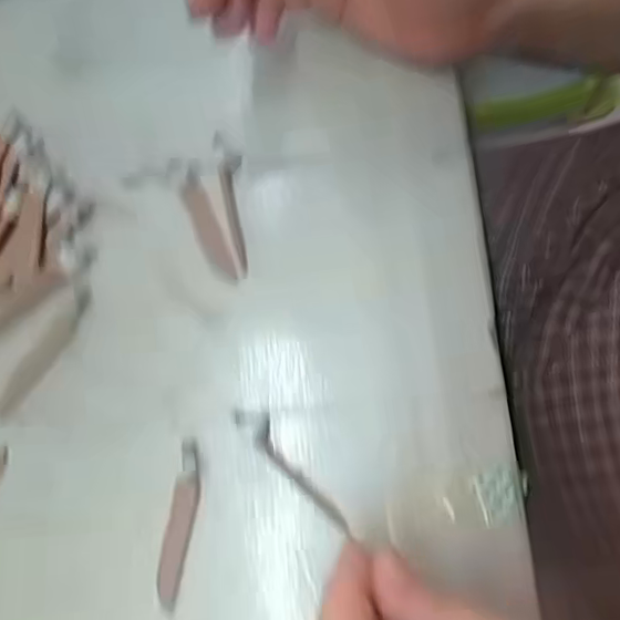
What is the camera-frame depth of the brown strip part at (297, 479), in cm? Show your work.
Edges: (236, 409), (353, 539)
True size across the line of sight ≈ 6.5 cm
Size in pixels = √((353 − 236)² + (539 − 409)²) = 175 px
Focal length ≈ 640 px
Depth = focal length × true size ÷ size in pixels = 640 × 6.5 ÷ 175 = 23.8 cm
